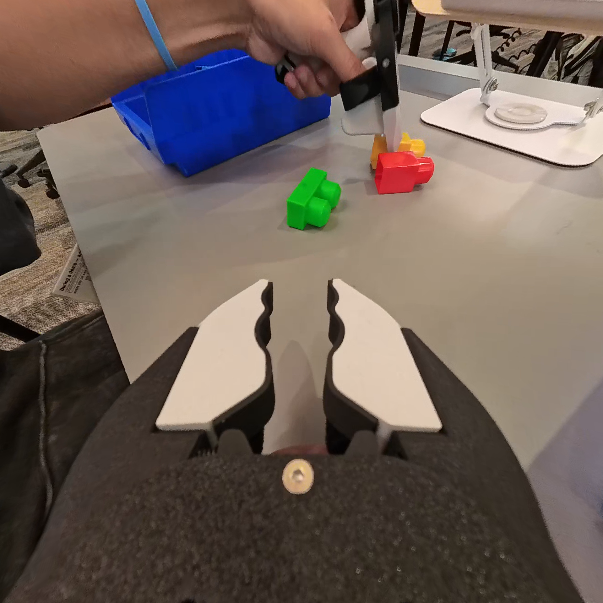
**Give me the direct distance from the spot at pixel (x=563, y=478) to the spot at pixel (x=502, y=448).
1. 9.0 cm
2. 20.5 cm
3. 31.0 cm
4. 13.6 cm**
4.

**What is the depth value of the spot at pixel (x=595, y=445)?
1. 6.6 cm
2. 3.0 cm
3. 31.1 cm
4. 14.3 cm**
4.

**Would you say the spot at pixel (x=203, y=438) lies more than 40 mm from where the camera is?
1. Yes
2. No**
1.

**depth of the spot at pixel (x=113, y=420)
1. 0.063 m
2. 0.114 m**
1.

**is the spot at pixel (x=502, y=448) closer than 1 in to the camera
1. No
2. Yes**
1.

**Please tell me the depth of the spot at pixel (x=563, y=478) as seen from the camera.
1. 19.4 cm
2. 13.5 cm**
2.

